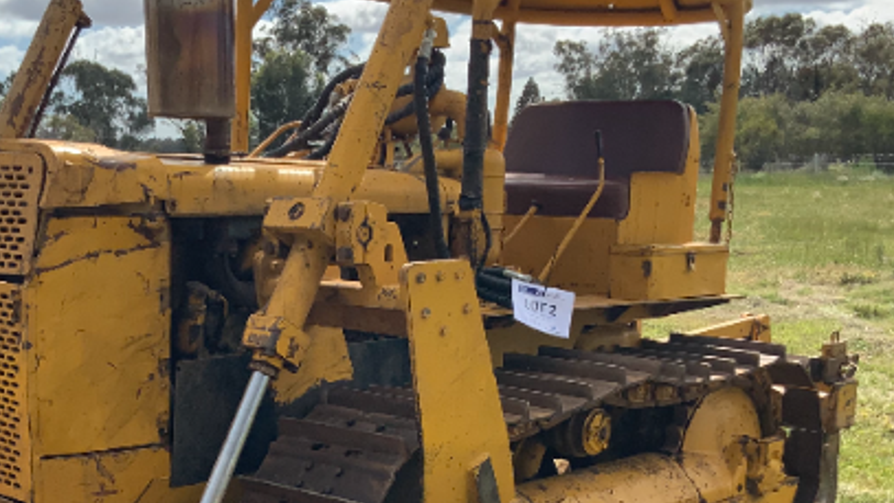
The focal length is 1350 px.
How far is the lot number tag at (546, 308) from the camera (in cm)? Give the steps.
Opposite edges: (511, 300), (572, 316)
Real span ≈ 19.6 cm
Span in pixels = sqrt((572 - 511)^2 + (316 - 300)^2) = 63 px
Distance = focal length * real span / span in pixels = 1350 * 19.6 / 63 = 420.0 cm
